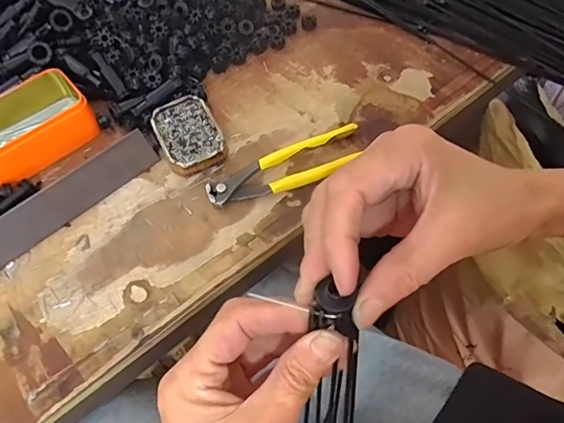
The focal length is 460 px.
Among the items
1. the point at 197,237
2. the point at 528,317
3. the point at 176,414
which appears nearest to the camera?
the point at 176,414

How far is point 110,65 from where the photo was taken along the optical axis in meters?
0.52

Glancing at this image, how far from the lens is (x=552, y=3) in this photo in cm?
49.7

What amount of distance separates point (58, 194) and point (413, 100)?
376 mm

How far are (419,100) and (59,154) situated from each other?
385 millimetres

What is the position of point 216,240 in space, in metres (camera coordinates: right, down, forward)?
(-0.061, 0.027, 0.433)

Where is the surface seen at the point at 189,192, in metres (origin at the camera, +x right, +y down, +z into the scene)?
(-0.093, -0.019, 0.463)

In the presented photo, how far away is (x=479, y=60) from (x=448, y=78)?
1.75 inches

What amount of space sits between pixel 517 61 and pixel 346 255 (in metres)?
0.43

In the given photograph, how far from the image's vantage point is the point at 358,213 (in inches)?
7.93

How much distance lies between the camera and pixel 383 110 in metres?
0.49

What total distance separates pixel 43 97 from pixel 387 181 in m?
0.44

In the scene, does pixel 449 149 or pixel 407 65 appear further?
pixel 407 65

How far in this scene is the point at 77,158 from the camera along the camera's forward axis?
491 millimetres

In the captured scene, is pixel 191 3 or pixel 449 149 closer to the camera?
pixel 449 149

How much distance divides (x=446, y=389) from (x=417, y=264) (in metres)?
0.31

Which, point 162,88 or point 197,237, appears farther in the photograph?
point 162,88

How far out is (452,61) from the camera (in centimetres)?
51.7

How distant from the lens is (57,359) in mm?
383

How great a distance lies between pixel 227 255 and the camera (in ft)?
1.39

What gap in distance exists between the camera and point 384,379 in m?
0.45

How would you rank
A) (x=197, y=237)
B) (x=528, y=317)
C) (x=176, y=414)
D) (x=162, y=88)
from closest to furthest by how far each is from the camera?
1. (x=176, y=414)
2. (x=197, y=237)
3. (x=162, y=88)
4. (x=528, y=317)

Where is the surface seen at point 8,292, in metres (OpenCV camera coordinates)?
(-0.246, 0.073, 0.416)
